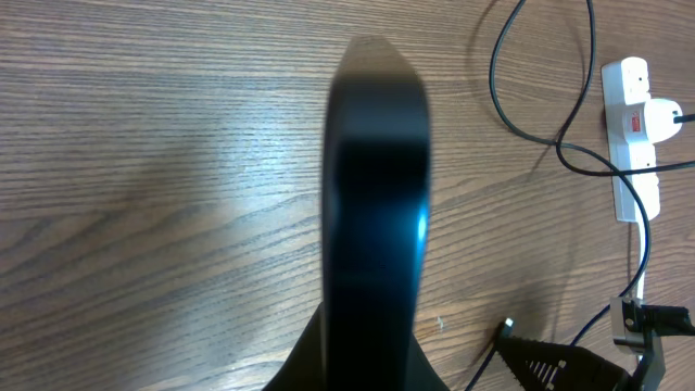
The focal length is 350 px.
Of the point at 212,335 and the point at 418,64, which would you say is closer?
the point at 212,335

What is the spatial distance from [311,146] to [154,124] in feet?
0.365

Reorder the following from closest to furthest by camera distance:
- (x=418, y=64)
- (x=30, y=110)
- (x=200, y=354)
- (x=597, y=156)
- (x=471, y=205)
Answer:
(x=30, y=110) < (x=200, y=354) < (x=418, y=64) < (x=471, y=205) < (x=597, y=156)

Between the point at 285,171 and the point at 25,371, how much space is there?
0.201 meters

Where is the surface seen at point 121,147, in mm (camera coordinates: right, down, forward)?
(-148, -32, 228)

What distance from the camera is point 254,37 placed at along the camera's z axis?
26.4 cm

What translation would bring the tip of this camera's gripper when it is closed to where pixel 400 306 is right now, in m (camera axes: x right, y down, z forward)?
(0.009, -0.017, -0.043)

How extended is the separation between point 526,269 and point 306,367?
1.282 feet

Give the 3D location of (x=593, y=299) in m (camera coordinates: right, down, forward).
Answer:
(0.310, 0.131, 0.443)

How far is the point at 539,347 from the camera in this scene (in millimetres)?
320

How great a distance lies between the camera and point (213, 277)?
0.830 feet

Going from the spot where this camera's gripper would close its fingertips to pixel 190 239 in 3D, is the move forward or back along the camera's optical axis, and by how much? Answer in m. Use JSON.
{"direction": "forward", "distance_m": 0.151}

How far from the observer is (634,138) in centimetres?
41.3

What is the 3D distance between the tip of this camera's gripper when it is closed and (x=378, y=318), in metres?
0.045

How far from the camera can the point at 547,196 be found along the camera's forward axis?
40.4 cm

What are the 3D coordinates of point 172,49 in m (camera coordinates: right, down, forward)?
(-0.121, -0.100, 0.240)

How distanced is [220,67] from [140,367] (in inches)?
8.42

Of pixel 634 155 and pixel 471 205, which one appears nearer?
pixel 471 205

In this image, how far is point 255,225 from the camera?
0.265 meters

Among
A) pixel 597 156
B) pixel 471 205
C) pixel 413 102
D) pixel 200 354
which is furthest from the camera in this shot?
pixel 597 156

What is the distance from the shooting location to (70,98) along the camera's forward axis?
21.6cm

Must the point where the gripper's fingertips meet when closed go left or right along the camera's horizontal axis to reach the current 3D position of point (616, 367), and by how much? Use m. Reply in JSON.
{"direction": "right", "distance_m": 0.206}

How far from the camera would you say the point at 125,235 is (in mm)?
230

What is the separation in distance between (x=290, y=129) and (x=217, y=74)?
65 millimetres

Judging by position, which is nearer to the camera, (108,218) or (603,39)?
(108,218)

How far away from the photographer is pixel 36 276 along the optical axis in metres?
0.211

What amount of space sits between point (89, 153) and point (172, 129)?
0.166ft
